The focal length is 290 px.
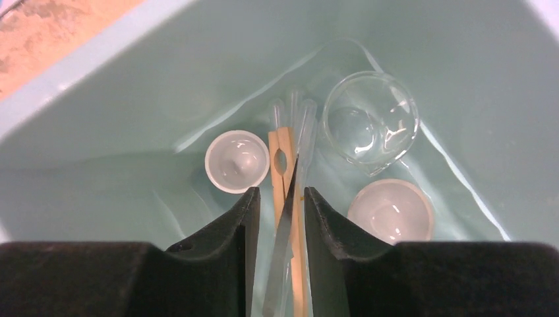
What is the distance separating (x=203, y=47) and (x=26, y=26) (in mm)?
244

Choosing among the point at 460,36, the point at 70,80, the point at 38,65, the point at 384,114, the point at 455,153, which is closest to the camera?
the point at 70,80

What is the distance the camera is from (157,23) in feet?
0.333

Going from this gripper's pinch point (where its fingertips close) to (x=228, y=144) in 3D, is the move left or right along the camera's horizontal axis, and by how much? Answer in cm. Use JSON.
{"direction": "left", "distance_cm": 3.9}

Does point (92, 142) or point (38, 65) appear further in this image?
point (38, 65)

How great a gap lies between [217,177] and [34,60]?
210 millimetres

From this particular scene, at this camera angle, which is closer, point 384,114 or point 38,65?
point 384,114

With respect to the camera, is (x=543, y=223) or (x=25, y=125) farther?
(x=543, y=223)

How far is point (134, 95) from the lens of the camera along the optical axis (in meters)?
0.125

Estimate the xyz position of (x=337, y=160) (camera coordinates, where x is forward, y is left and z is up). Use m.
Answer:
(0.232, -0.043, 0.002)

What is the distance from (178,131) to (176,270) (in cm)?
15.2

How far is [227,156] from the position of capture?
207mm

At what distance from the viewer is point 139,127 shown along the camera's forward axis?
0.149 meters

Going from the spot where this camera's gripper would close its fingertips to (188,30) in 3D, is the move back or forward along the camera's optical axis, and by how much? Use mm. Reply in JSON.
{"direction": "back", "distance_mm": 37}

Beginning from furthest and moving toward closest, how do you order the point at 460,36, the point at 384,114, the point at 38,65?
the point at 38,65, the point at 384,114, the point at 460,36

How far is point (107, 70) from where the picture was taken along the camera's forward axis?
0.341 ft

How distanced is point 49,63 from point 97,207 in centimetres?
19.4

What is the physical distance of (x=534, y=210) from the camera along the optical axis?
15.9cm

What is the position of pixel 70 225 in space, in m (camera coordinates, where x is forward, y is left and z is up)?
(0.121, 0.092, -0.027)

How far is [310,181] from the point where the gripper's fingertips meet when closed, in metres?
0.088

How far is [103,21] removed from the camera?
253 millimetres

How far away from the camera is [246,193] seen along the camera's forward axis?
131mm

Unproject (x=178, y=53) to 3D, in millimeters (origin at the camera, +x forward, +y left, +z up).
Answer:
(120, 45, 46)

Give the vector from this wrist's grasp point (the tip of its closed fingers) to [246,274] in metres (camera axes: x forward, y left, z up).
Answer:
(-0.059, 0.011, -0.020)

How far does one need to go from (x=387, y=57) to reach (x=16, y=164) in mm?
205

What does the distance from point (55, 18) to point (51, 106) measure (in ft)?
0.738

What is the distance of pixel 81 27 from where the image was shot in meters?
0.253
